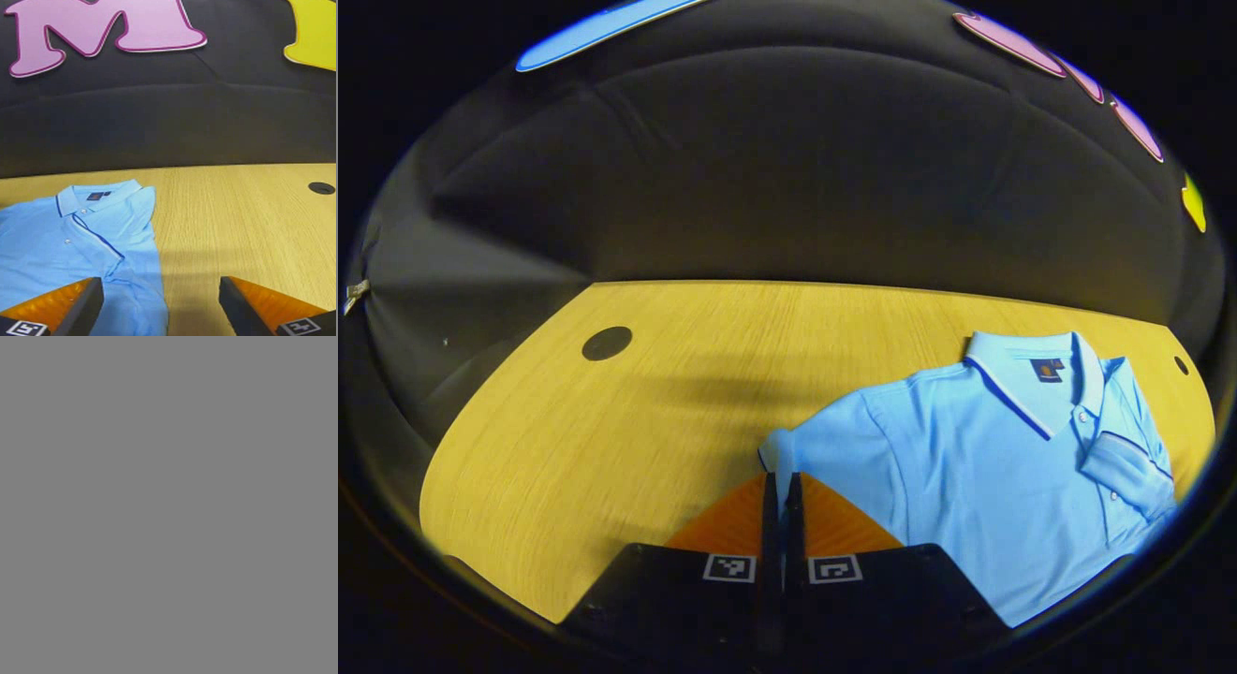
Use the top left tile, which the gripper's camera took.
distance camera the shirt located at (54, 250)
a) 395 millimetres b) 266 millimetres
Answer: b) 266 millimetres
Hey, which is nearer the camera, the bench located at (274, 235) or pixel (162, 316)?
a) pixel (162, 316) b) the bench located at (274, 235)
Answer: a) pixel (162, 316)
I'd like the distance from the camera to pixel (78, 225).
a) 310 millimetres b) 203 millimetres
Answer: a) 310 millimetres
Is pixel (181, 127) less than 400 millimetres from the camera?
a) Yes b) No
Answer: b) No
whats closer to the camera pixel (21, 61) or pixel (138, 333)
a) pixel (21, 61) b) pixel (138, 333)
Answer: b) pixel (138, 333)
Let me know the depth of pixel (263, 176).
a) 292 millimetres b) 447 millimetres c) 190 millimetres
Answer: b) 447 millimetres
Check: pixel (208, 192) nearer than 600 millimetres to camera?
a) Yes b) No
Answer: a) Yes
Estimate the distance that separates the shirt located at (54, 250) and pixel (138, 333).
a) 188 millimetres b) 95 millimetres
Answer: a) 188 millimetres
